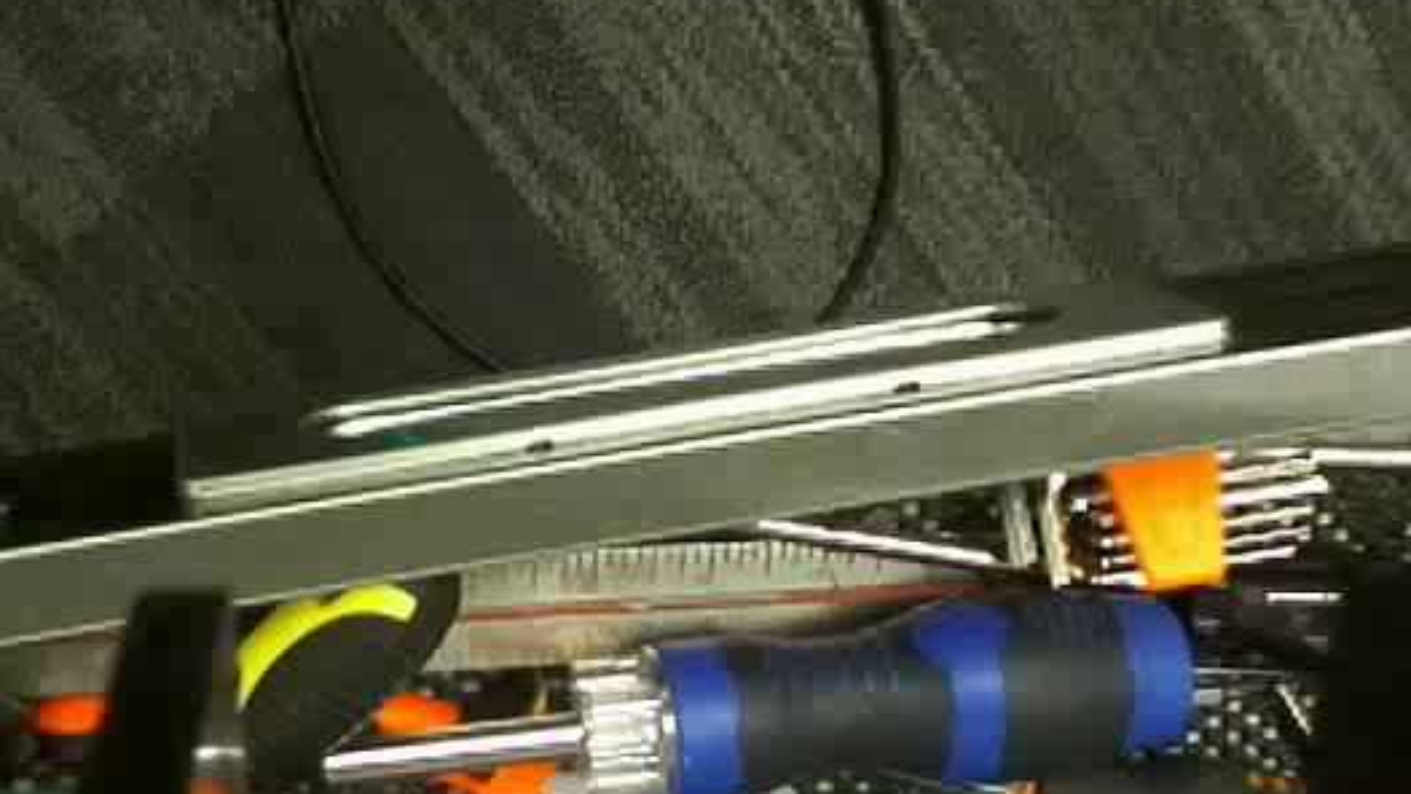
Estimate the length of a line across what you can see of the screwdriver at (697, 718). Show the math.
Physical size ≈ 18.5 cm
Endpoints: (332, 755), (1191, 670)
Size in pixels = √((1191 - 332)² + (755 - 670)²) = 863 px
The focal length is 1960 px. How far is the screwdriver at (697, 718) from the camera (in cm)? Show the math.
Distance = focal length · physical size / size in pixels = 1960 · 18.5 / 863 = 42.0 cm
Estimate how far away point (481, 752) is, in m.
0.417
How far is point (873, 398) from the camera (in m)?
0.367
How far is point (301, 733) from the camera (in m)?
0.402
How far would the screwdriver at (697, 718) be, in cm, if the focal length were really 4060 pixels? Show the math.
Distance = focal length · physical size / size in pixels = 4060 · 18.5 / 863 = 87.0 cm
